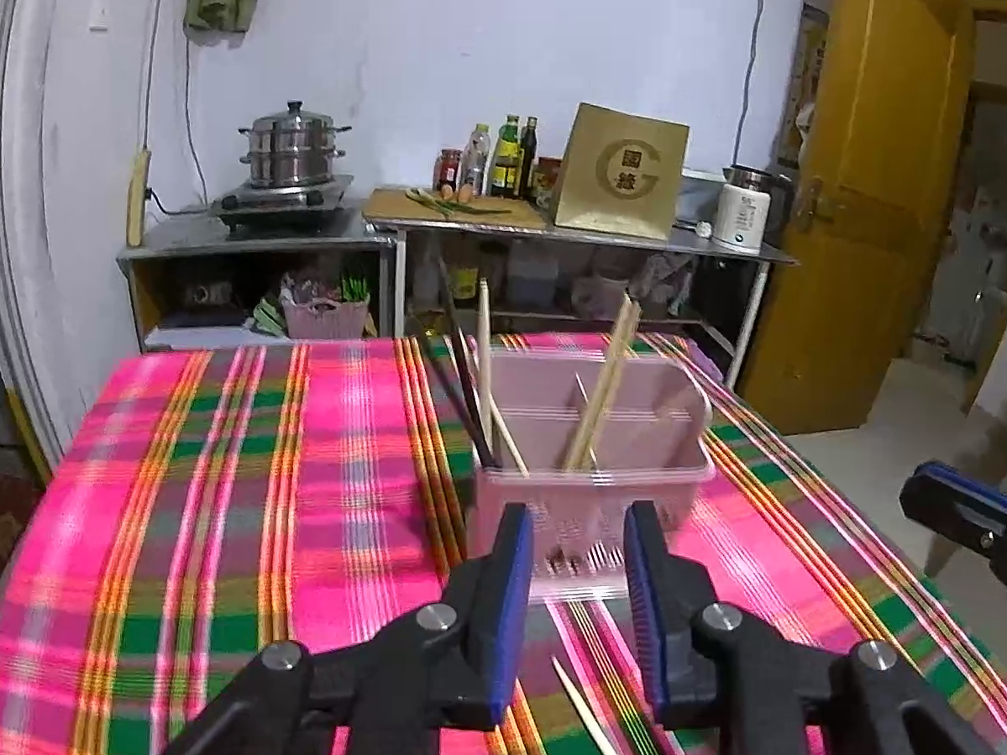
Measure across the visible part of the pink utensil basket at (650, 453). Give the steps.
True span: about 13.4 cm
Edge pixels: (476, 472), (702, 483)
Span in pixels = sqrt((702 - 476)^2 + (483 - 472)^2) = 226 px
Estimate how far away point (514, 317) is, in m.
1.593
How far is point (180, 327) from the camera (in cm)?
108.0
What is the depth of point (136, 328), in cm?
97.0
